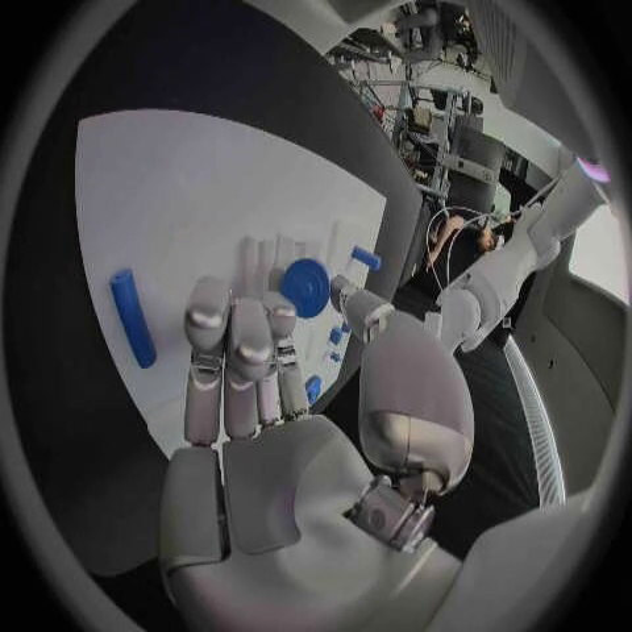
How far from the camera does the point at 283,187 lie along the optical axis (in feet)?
0.429

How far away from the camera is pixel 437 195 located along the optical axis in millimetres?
838

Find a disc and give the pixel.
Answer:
[304, 285]

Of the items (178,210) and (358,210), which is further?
(358,210)

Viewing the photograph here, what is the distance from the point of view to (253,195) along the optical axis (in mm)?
115

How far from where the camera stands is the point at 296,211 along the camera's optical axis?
0.151m

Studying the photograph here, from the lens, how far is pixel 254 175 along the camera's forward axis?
109mm

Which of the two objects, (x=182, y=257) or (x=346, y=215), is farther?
(x=346, y=215)

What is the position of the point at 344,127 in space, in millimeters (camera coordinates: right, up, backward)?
(36, 162, -148)

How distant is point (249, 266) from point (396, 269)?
0.534 metres

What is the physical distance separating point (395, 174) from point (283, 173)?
0.276m

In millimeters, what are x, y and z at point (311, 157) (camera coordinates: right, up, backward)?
(0, 114, -136)

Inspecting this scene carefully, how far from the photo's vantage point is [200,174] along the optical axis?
83 millimetres

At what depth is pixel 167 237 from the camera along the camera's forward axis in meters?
0.083

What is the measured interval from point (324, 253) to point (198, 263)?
140 millimetres

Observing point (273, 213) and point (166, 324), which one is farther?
point (273, 213)

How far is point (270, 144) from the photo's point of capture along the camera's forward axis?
105 millimetres

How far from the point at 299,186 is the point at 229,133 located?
0.235 feet
